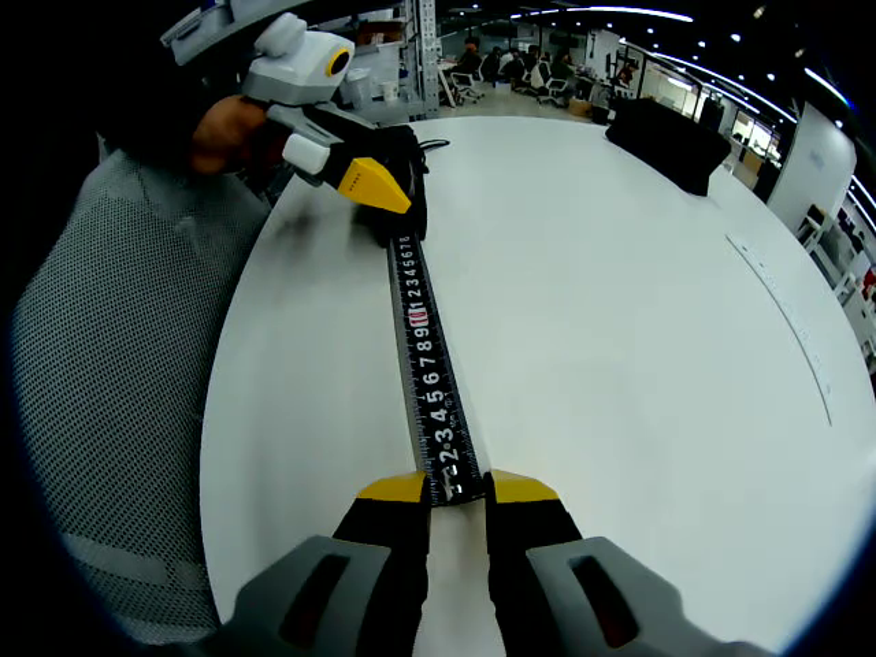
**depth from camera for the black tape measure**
13 cm

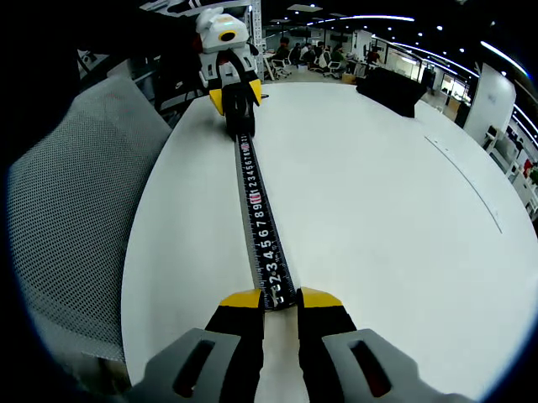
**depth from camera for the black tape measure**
13 cm

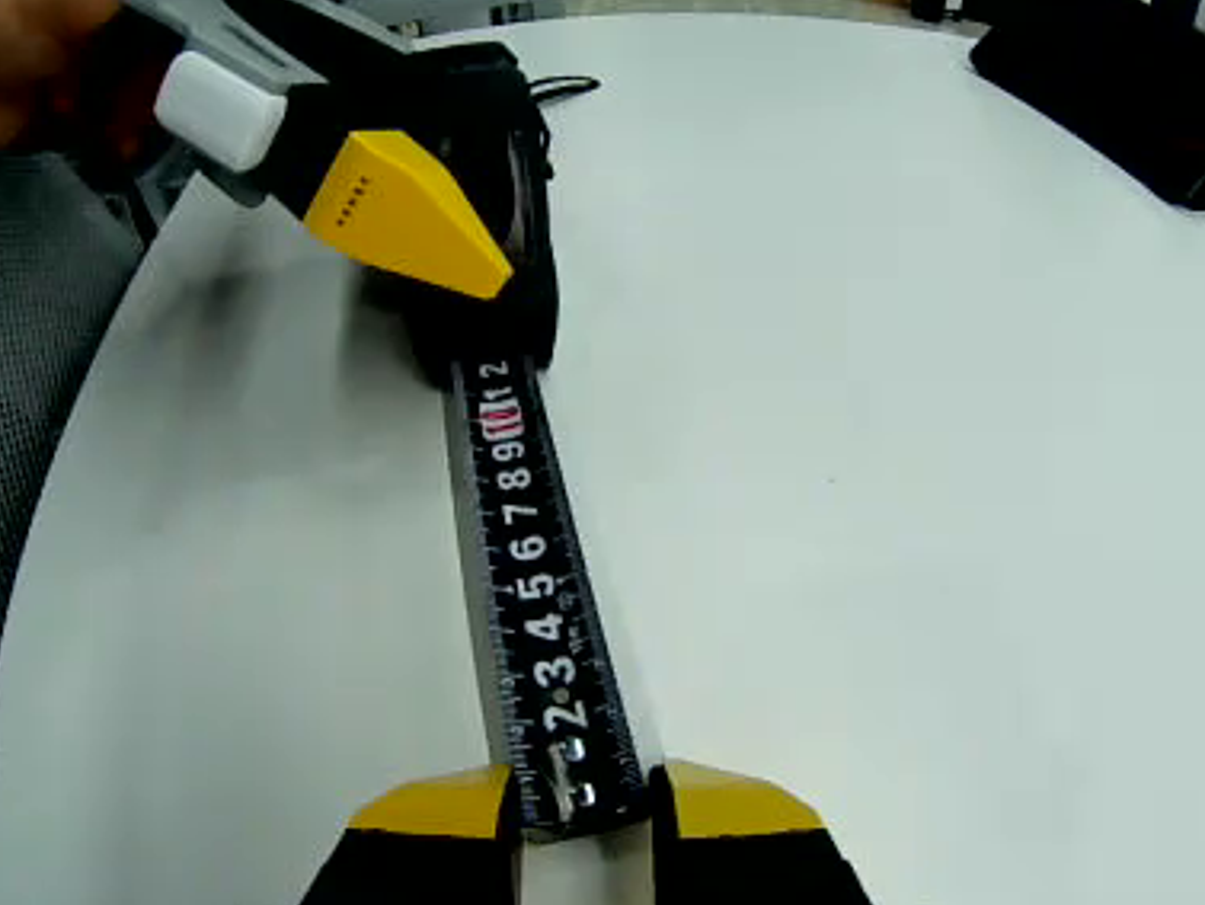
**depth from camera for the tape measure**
12 cm

